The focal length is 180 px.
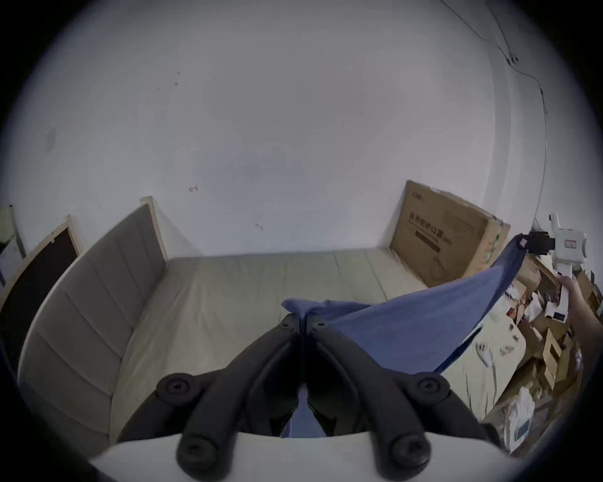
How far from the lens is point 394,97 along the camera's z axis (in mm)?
706

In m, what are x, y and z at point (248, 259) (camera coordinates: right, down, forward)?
(-0.292, 0.100, 0.952)

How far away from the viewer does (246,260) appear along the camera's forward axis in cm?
94.5

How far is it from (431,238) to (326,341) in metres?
1.075

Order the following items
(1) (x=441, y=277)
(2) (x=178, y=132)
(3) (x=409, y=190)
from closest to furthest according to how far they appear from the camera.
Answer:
(2) (x=178, y=132) → (1) (x=441, y=277) → (3) (x=409, y=190)

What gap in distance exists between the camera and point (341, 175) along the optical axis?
2.954 feet

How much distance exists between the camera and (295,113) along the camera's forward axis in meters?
0.695

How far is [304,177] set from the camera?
0.865 m

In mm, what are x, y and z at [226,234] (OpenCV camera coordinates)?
(-411, -42, 918)

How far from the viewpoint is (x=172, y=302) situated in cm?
61.8

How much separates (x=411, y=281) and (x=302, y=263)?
633mm

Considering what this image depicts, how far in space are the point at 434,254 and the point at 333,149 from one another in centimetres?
80.3

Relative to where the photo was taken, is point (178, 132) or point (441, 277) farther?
point (441, 277)

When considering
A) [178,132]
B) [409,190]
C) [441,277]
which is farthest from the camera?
[409,190]

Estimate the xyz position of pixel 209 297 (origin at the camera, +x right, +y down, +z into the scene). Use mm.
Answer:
(-401, 239, 684)

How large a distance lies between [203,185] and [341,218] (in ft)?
2.556

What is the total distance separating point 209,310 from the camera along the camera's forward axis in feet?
2.051

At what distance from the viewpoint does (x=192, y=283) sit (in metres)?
0.735

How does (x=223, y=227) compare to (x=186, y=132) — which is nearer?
(x=186, y=132)

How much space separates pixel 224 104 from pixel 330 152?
56.9cm

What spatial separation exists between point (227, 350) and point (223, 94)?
103.6cm

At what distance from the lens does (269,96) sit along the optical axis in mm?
628

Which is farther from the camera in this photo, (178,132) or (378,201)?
(378,201)
